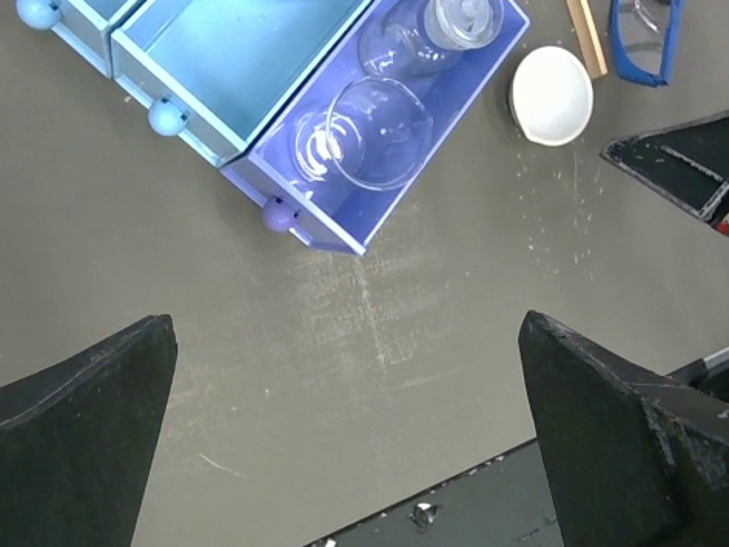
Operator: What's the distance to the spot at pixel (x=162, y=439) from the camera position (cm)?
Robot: 34 cm.
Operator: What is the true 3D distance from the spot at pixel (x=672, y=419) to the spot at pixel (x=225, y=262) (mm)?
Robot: 292 mm.
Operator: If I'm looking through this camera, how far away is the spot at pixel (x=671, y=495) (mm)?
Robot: 82 mm.
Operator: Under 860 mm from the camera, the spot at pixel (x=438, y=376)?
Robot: Yes.
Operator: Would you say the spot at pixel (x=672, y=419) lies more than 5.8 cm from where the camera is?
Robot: Yes.
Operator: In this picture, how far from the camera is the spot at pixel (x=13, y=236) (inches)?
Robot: 12 in.
